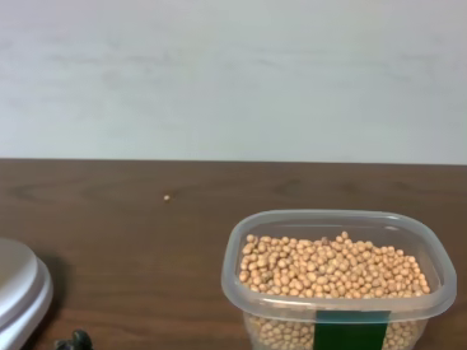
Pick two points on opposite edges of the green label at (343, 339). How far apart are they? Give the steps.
Actual size ≈ 4.4 cm
Opposite edges: (315, 337), (382, 342)
Size in the image = √((382 - 315)² + (342 - 337)²) = 67 px
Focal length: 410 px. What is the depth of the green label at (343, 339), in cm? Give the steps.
Depth = focal length · actual size / size in the image = 410 · 4.4 / 67 = 26.9 cm
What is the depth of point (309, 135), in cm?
59.7
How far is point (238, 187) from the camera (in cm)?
54.0
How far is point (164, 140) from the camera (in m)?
0.595
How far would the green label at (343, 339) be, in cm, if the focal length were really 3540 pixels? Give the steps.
Depth = focal length · actual size / size in the image = 3540 · 4.4 / 67 = 232.5 cm
